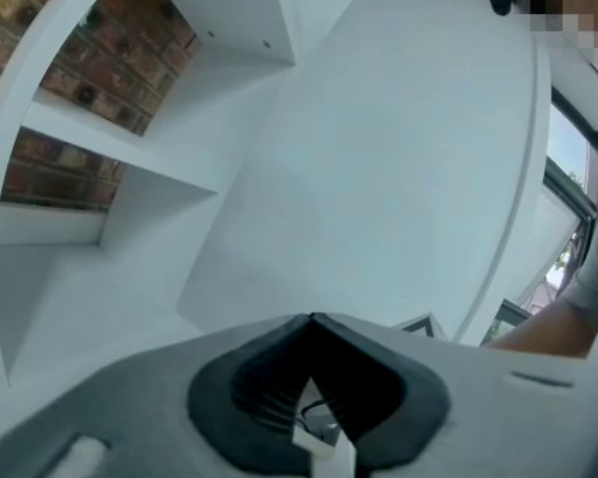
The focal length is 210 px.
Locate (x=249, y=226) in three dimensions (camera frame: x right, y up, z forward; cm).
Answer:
(-15.7, 3.7, 66.9)

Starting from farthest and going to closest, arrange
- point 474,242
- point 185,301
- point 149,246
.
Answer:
1. point 185,301
2. point 474,242
3. point 149,246

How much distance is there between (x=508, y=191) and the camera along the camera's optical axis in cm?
53.9

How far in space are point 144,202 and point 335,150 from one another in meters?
0.527

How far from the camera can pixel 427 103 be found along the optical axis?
560 millimetres

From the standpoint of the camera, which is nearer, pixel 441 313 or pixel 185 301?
pixel 441 313

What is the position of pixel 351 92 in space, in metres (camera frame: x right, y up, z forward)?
(0.171, 0.486, 0.596)

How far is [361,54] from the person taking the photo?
0.578 m

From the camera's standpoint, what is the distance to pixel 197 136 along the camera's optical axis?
0.320m

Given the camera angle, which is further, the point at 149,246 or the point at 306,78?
the point at 306,78

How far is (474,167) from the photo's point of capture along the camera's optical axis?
1.815 ft

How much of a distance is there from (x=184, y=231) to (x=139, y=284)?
0.150 metres

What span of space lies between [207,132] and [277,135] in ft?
1.214

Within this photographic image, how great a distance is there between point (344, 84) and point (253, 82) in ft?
1.502

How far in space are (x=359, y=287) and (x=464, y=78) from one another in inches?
34.07

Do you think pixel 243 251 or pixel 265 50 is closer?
pixel 265 50

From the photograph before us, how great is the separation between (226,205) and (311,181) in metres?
0.287

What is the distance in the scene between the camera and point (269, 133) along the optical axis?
64.3 centimetres

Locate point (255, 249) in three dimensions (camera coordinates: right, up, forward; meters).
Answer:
(-0.138, -0.034, 0.671)

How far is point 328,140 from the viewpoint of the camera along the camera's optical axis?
0.617 m

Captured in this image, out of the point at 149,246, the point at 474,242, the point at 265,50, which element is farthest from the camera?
the point at 474,242

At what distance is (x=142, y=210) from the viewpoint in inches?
13.34

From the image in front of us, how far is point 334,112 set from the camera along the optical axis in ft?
1.997
